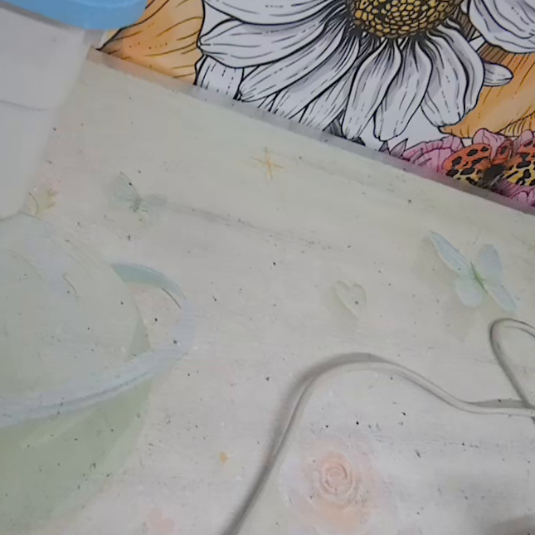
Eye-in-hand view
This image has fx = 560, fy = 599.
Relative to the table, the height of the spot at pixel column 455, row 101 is 2.4 in.
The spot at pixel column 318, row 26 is 2.8 in above the table.
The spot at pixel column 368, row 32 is 3.2 in above the table.
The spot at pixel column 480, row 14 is 5.4 in above the table.
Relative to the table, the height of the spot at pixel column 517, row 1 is 6.2 in.
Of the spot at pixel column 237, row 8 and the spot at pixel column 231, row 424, the spot at pixel column 231, row 424 is lower.
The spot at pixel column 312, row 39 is 2.3 in above the table.
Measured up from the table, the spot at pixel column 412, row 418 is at 0.0 in.
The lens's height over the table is 12.0 in.
